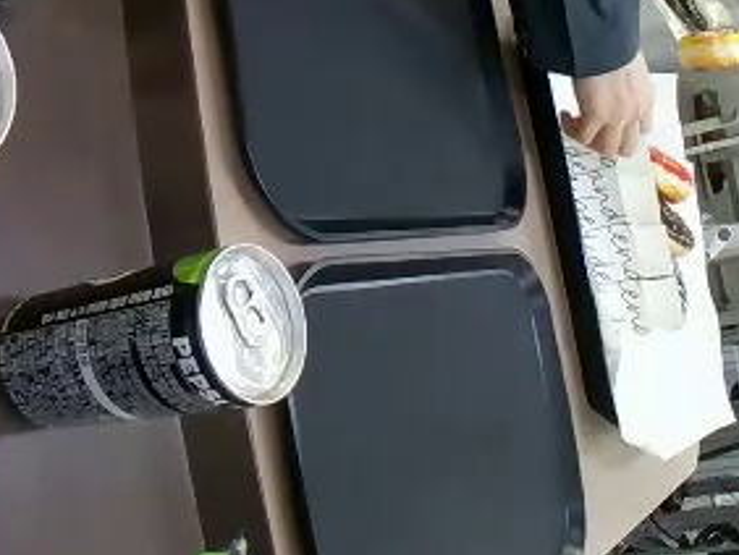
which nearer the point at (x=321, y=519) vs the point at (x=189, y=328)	point at (x=189, y=328)
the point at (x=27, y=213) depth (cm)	37.2
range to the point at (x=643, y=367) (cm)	83.6
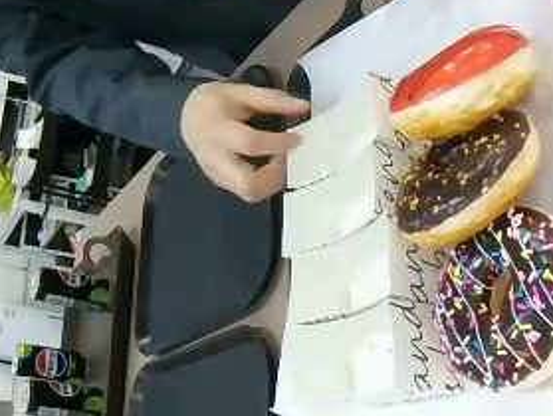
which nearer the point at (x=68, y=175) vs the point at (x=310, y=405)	point at (x=310, y=405)
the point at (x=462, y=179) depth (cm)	36.8
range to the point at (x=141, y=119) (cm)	66.2
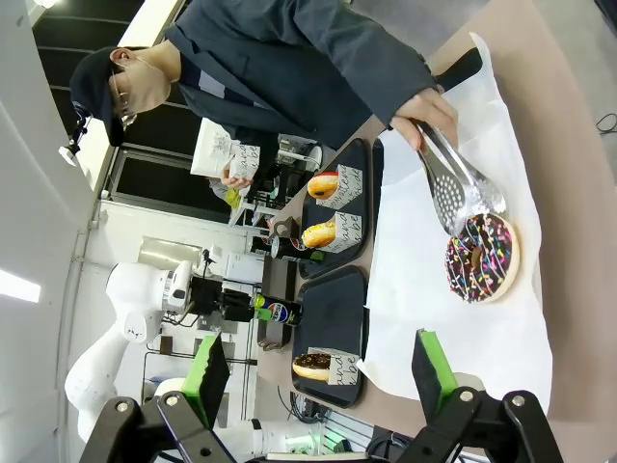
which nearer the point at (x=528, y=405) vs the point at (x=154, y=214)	point at (x=528, y=405)
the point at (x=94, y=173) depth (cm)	320.0
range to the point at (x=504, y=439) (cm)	7.9
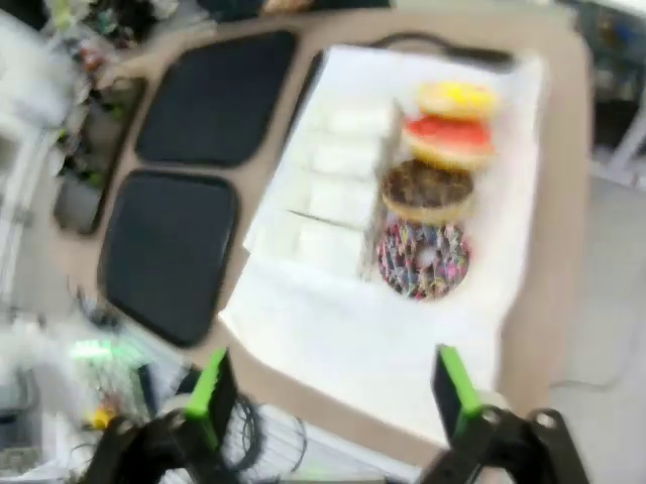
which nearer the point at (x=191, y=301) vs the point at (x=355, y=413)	point at (x=355, y=413)
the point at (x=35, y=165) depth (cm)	251.2
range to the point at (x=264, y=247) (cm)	42.9
